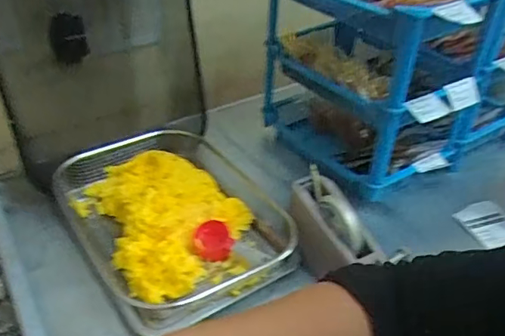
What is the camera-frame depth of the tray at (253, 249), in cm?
79.6
